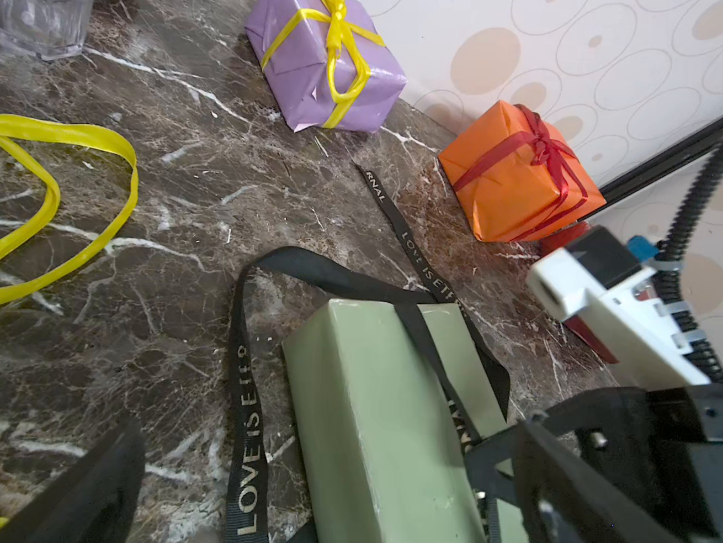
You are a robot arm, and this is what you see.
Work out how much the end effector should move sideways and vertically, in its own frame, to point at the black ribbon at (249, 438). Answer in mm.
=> 46 millimeters to the left, 116 millimeters down
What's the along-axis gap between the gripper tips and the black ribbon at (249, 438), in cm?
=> 8.6 centimeters
